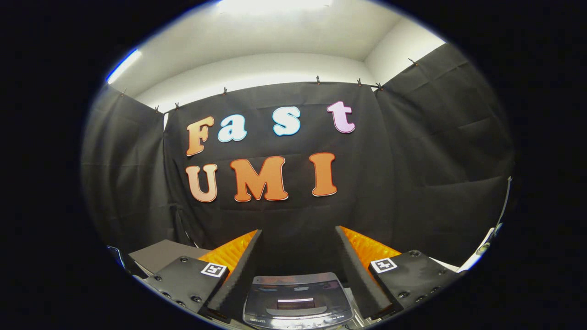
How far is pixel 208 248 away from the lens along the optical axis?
95.2 centimetres

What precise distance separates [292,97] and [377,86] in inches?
36.70

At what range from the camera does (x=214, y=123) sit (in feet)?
3.28

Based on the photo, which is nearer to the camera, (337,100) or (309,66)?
(337,100)

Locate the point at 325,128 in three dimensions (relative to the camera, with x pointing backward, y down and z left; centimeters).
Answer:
(-103.6, -33.2, -20.6)

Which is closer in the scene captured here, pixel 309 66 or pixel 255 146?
pixel 255 146

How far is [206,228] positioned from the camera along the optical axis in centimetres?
93.0

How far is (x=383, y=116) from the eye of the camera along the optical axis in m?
1.10

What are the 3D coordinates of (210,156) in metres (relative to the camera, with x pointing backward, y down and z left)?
(-0.965, -0.099, 0.654)

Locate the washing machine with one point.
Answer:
(298, 300)

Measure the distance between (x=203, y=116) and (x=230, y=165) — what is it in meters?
0.59

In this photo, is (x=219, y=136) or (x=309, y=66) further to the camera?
(x=309, y=66)

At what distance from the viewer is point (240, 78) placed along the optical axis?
3.745 ft

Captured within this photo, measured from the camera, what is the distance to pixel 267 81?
1.18 meters

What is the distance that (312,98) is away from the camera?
1.07 meters

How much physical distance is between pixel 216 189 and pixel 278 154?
541 millimetres

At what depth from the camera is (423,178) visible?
2.529 feet

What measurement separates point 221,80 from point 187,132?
27.93 inches
